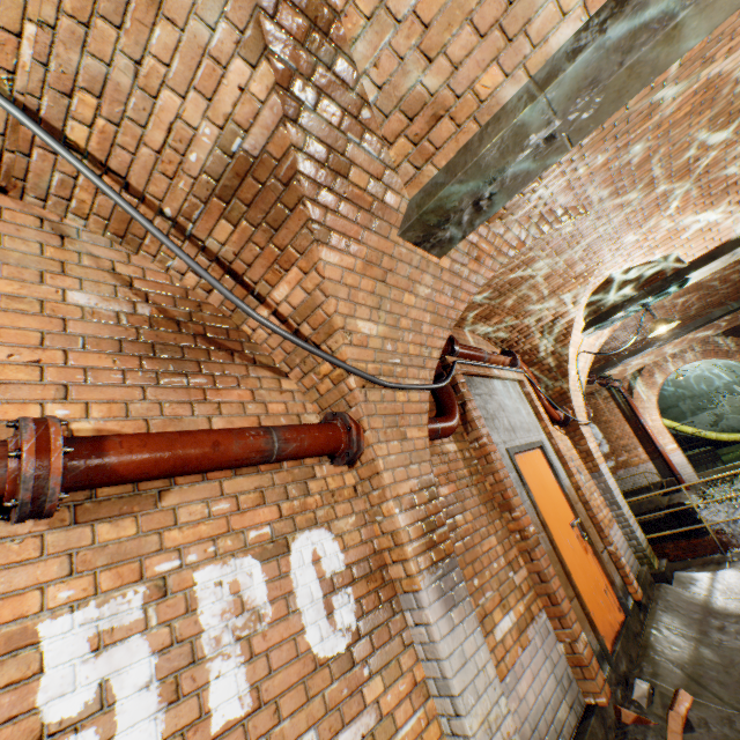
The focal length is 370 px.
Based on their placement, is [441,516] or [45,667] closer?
[45,667]

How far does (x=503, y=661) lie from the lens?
274 centimetres

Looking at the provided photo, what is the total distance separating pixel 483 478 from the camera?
3.87 metres

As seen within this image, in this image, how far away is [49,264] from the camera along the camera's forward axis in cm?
191

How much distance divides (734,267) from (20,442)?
1069 centimetres

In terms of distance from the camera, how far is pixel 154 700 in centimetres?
139

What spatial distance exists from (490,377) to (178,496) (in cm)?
424

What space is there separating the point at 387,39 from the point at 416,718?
3512mm

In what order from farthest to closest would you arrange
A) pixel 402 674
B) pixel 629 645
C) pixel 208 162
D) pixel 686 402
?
1. pixel 686 402
2. pixel 629 645
3. pixel 402 674
4. pixel 208 162

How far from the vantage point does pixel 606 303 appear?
19.1 feet

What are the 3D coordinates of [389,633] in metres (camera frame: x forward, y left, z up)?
(2.21, -0.11, -1.57)

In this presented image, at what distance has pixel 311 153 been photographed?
6.21 feet

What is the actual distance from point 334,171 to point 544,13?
1.21 m

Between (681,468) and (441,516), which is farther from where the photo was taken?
(681,468)

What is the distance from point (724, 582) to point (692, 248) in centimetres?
494

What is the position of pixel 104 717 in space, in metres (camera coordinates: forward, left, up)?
(1.28, 0.92, -1.21)

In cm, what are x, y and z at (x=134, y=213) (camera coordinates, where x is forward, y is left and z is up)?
(170, 108, 72)

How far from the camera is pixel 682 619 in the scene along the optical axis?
4.65 m

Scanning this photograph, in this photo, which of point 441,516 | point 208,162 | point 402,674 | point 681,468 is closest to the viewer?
point 208,162

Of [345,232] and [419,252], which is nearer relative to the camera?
[345,232]

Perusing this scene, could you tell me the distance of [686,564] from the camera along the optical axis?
7.11 m

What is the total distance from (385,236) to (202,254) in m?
1.16

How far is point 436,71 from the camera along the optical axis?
1877 mm
